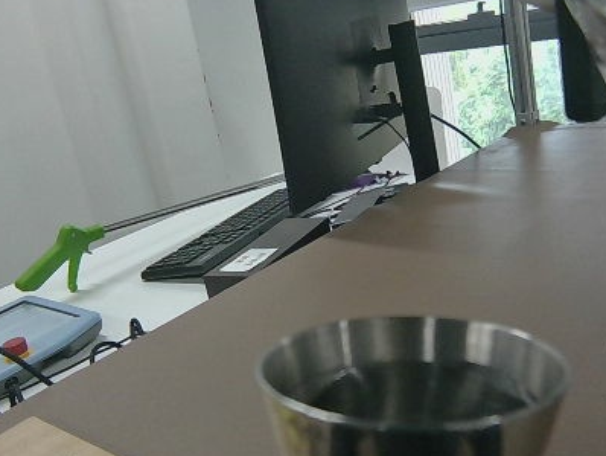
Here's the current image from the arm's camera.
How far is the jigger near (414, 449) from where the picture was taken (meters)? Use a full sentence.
The estimated depth of the jigger near (414, 449) from the camera is 0.104 meters.
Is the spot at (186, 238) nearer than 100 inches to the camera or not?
Yes.
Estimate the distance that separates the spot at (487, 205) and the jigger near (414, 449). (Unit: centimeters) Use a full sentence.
The actual distance between the spot at (487, 205) and the jigger near (414, 449) is close to 82.3 centimeters.
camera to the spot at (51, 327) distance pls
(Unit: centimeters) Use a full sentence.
The spot at (51, 327) appears at a camera distance of 98.6 centimeters.
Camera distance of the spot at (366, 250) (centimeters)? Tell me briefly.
The spot at (366, 250) is at a depth of 82.6 centimeters.
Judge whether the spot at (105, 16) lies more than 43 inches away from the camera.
Yes.
